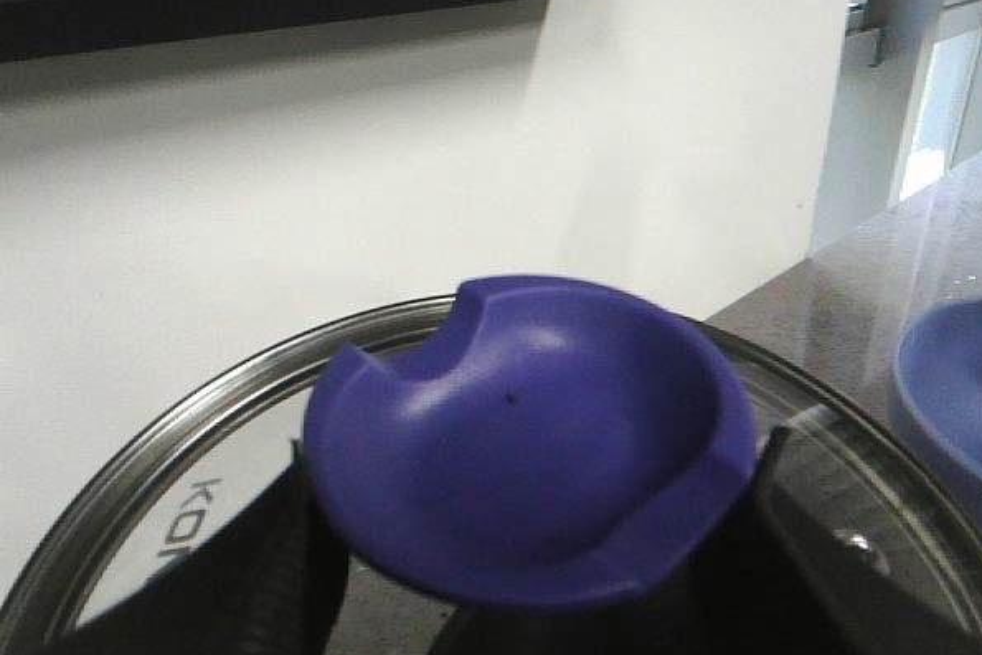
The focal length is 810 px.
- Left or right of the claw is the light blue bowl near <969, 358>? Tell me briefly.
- Right!
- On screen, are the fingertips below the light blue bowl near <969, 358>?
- Yes.
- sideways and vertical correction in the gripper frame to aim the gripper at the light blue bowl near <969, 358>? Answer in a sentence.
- Move 8.6 inches right and 4.3 inches down.
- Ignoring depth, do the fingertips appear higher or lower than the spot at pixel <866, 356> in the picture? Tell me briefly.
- The fingertips are lower in the picture.
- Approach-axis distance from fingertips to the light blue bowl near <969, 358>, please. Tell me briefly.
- 10.2 inches in the pointing direction.
